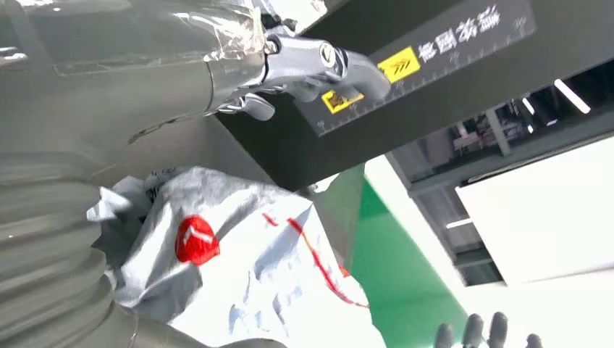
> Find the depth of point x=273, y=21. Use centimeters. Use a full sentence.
Seen from the camera, point x=273, y=21 lies at a depth of 41.4 cm.
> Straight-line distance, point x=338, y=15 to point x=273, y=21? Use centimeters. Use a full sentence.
The vector from point x=338, y=15 to point x=273, y=21 has a length of 18.5 cm.
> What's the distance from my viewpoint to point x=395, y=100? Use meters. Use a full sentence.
Point x=395, y=100 sits 0.291 m from the camera.
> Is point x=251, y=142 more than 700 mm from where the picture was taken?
Nope
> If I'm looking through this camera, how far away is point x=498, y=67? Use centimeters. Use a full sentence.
Along the camera's viewing axis, point x=498, y=67 is 25.4 cm out.
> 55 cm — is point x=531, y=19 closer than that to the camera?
Yep
